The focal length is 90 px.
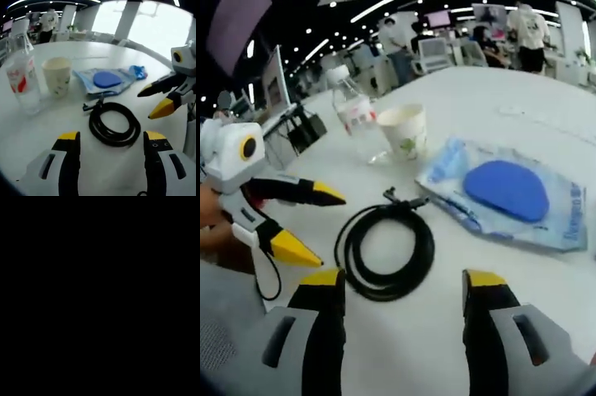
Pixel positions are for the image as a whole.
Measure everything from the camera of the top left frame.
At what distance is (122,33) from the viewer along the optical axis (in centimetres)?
230.3

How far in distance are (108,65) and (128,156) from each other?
1.294 ft

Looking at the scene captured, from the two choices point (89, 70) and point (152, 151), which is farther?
point (89, 70)

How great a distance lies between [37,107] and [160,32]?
281.3cm

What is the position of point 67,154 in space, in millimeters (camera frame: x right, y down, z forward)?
(-31, 53, 66)

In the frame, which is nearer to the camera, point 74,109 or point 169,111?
point 169,111

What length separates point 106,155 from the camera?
0.123 meters

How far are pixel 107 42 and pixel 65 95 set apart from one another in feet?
8.723

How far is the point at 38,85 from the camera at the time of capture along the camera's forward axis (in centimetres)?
21.1

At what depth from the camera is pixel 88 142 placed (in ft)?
0.449

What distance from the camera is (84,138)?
140 mm

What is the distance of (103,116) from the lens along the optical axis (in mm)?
183

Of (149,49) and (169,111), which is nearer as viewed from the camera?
(169,111)

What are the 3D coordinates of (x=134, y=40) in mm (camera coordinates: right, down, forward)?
(1088, -1870, 2154)

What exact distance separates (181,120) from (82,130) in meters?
0.348

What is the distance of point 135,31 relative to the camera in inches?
78.58

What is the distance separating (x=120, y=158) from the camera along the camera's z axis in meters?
0.121
